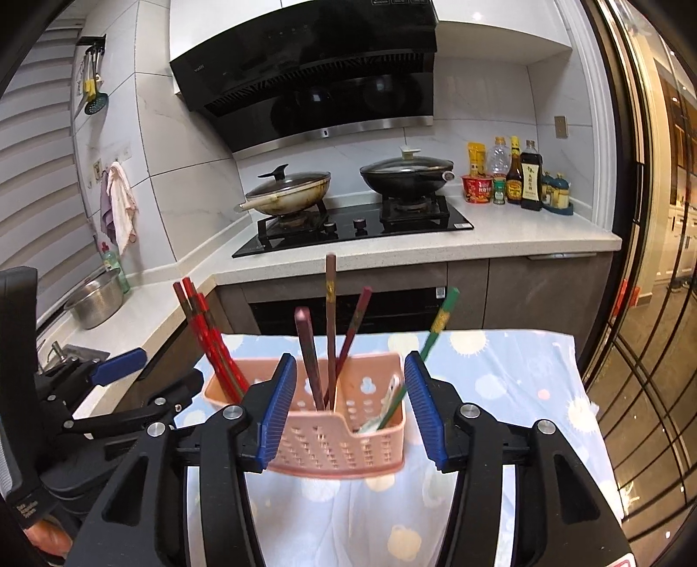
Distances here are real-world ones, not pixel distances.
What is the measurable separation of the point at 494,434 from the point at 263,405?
0.249 ft

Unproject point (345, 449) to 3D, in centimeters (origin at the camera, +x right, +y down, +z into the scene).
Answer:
(-0.4, 14.9, 22.9)

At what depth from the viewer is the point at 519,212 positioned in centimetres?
80.2

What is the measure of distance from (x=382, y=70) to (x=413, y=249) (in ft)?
2.23

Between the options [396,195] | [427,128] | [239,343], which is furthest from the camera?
[427,128]

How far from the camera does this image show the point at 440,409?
0.268 feet

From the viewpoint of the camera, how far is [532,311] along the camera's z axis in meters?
0.71

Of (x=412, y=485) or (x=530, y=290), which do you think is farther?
(x=530, y=290)

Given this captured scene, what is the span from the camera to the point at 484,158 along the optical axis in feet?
3.20

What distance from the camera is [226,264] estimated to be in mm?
793

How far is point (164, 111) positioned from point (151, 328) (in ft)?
2.41

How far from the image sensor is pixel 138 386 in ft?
1.41

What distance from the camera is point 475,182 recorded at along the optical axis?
0.91 m

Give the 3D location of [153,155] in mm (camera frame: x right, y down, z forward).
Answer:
(-625, -435, 603)

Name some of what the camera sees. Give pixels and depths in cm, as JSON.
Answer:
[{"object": "blue patterned cloth", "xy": [514, 375], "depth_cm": 34.1}, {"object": "pink perforated utensil holder", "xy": [331, 449], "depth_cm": 23.0}, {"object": "white spoon", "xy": [390, 393], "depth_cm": 25.6}]

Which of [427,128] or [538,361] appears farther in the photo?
[427,128]

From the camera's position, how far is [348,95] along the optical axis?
2.714 ft

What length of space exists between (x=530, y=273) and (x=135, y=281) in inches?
53.10
